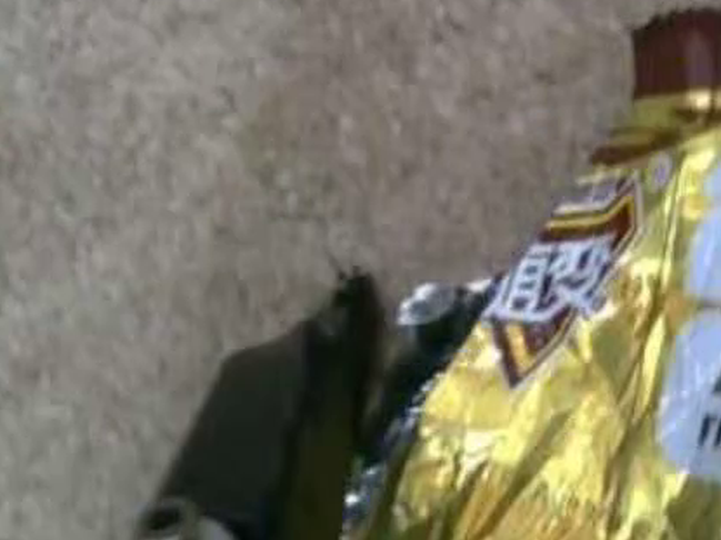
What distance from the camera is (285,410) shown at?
4.05 inches

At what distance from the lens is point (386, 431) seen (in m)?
0.12

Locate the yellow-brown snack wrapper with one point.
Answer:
(648, 507)

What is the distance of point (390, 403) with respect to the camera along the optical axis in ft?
0.41

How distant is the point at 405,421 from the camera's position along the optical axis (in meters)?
0.12

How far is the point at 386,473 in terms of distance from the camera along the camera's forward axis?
118 millimetres

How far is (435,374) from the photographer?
12.2cm

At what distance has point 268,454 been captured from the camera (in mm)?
97
